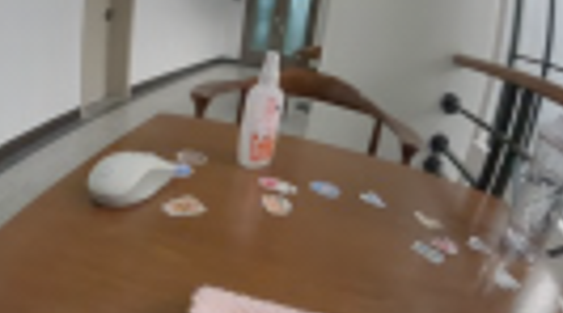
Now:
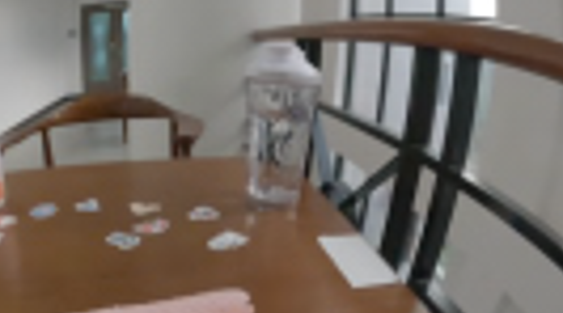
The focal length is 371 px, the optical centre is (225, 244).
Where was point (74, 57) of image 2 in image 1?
[236, 21]
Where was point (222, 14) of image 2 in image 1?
[430, 28]
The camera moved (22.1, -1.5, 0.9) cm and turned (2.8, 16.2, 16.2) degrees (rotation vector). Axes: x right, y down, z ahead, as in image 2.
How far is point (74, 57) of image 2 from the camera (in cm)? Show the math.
In image 1: (236, 21)
Lens distortion: too large to triangulate
Depth ≈ 597.3 cm
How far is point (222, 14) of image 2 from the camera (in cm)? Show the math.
In image 1: (430, 28)
Lens distortion: too large to triangulate
Depth ≈ 128.7 cm
